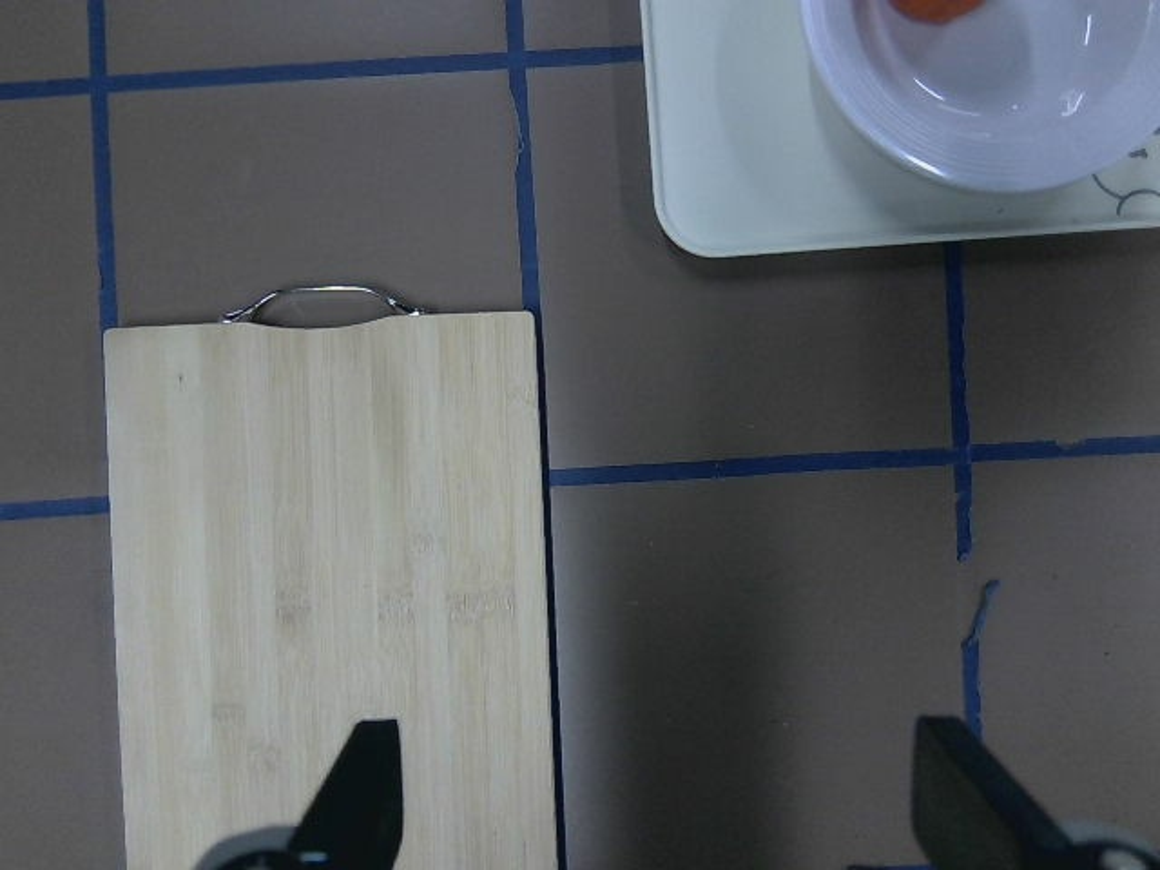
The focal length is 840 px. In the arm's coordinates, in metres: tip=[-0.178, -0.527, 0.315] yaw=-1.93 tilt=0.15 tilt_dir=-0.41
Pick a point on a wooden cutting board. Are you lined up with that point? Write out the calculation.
Wooden cutting board: at (328, 490)
Spot straight below the gripper: (609, 560)
Gap right in the picture ≈ -0.155 m
Gap up in the picture ≈ 0.043 m
Picture right, in the arm's axes = (cos(yaw), sin(yaw)) = (cos(-1.93), sin(-1.93)) = (-0.352, -0.936)
Picture up, in the arm's axes = (-sin(yaw), cos(yaw)) = (0.936, -0.352)
Move = gap right × picture right + gap up × picture up = -0.155 × (-0.352, -0.936) + 0.043 × (0.936, -0.352) = (0.095, 0.130) m
Goal = tip + move = (-0.178, -0.527) + (0.095, 0.130) = (-0.083, -0.397) m
Length of the move = √(0.095² + 0.130²) = 0.161 m
Lined up (within 0.02 m)? 0.161 ≥ 0.02, so no
